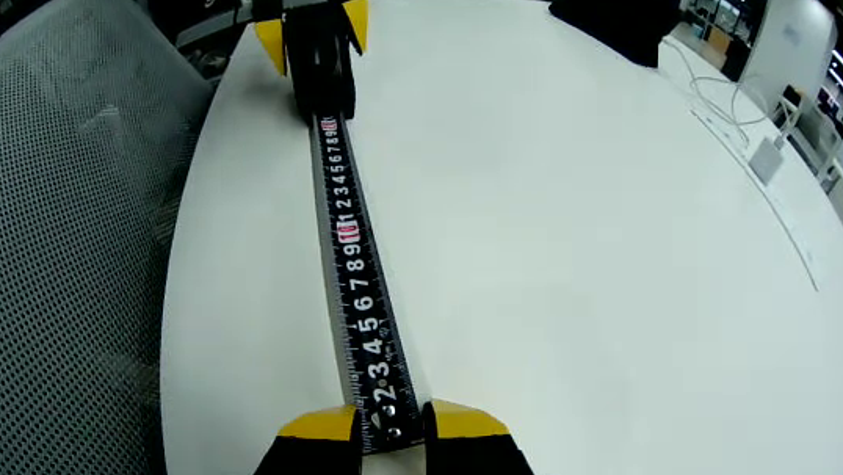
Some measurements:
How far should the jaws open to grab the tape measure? about 0.026 metres
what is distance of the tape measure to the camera about 0.135 metres
